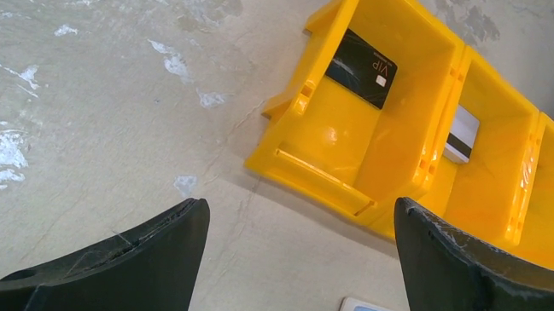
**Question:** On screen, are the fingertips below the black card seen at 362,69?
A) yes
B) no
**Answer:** A

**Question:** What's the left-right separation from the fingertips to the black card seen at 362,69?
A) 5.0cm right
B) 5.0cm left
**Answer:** A

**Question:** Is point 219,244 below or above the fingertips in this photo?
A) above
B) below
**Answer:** B

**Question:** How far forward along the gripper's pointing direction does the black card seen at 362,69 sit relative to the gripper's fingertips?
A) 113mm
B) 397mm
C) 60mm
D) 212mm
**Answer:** D

